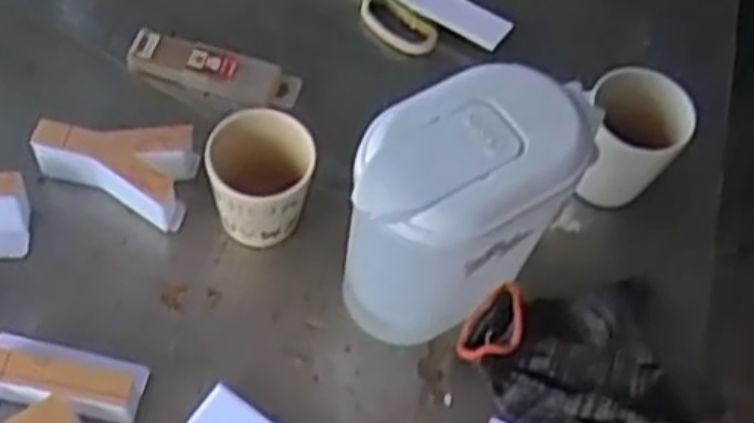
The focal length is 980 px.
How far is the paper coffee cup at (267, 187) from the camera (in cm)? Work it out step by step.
Edges: (260, 107), (260, 248)
Real span ~ 10.2 cm
Span in pixels = 248 - 107 = 141 px
Depth = focal length * real span / span in pixels = 980 * 10.2 / 141 = 70.9 cm
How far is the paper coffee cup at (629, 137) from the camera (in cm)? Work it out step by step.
Edges: (622, 66), (622, 206)
Real span ~ 10.5 cm
Span in pixels = 206 - 66 = 140 px
Depth = focal length * real span / span in pixels = 980 * 10.5 / 140 = 73.5 cm
